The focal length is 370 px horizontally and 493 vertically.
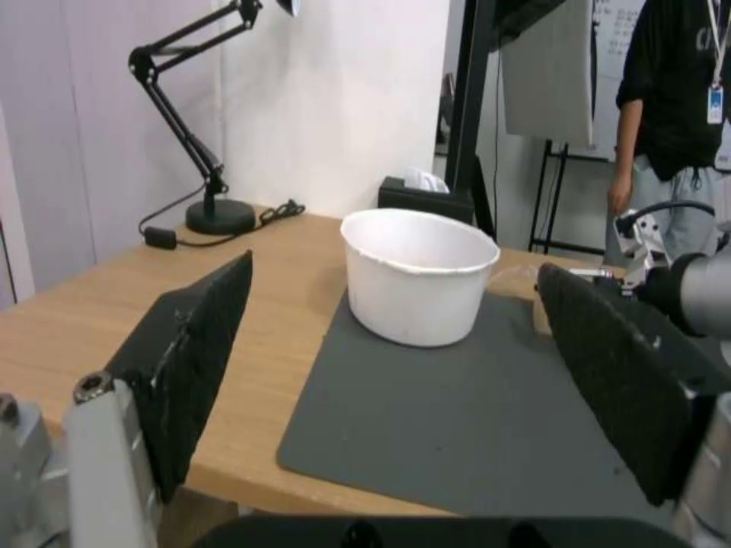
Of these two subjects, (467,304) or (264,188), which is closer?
(467,304)

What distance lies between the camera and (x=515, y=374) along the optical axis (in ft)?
1.509

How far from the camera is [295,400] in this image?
399 millimetres

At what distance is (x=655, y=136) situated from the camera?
1.615 meters

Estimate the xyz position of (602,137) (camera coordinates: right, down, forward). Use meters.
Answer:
(1.634, -0.704, 2.542)

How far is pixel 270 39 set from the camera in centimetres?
86.6

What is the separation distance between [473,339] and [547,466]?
7.20 inches

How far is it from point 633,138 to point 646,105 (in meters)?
0.130

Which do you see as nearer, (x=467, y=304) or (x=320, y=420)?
(x=320, y=420)

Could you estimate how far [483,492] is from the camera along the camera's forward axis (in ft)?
1.053

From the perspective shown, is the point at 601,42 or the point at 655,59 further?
the point at 601,42

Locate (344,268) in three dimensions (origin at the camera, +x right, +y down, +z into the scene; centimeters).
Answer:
(-4.0, -0.8, 69.1)

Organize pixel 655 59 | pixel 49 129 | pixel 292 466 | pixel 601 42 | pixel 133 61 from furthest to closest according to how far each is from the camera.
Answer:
pixel 601 42 → pixel 655 59 → pixel 49 129 → pixel 133 61 → pixel 292 466

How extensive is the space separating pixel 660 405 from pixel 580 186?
308.0 cm

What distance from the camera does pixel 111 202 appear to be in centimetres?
100.7

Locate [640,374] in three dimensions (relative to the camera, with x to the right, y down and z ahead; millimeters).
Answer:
(71, 20, 95)

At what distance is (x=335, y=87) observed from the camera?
2.842 ft

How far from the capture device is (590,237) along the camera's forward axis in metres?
2.800

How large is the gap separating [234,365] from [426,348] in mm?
241

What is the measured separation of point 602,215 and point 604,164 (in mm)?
288

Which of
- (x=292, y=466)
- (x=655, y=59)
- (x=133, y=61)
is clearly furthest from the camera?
(x=655, y=59)

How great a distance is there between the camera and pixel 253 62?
885mm

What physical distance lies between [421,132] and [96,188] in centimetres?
88.2
